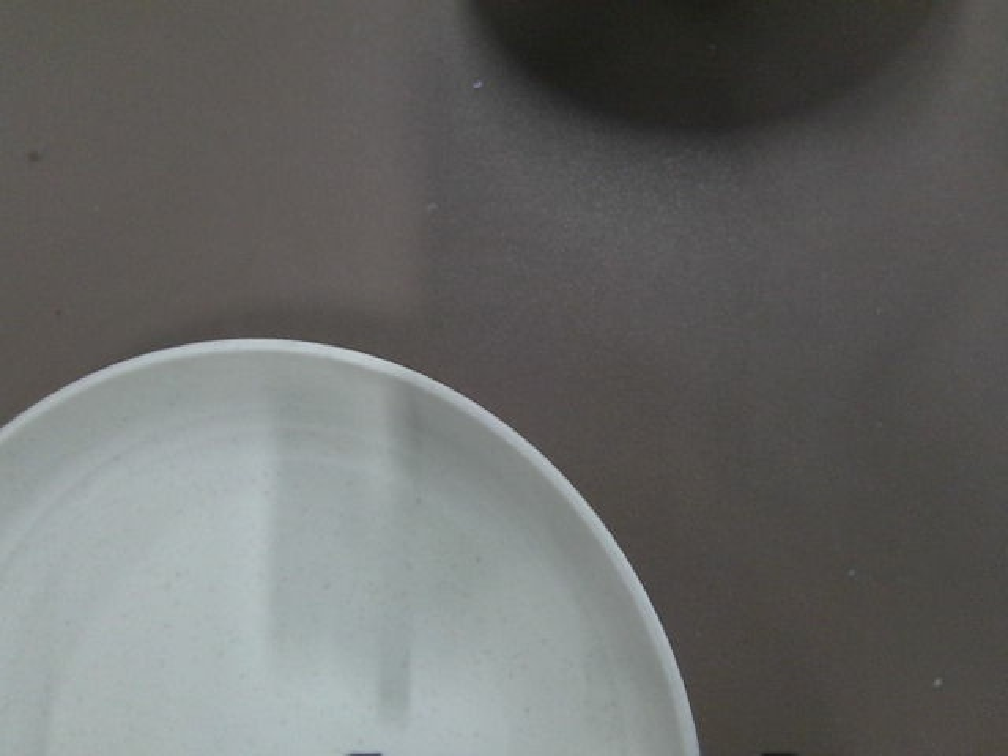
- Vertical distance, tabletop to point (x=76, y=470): 15 mm
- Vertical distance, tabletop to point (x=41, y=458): 21 mm
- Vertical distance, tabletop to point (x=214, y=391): 16 mm
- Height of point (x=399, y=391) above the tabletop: 18 mm
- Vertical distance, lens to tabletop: 187 mm
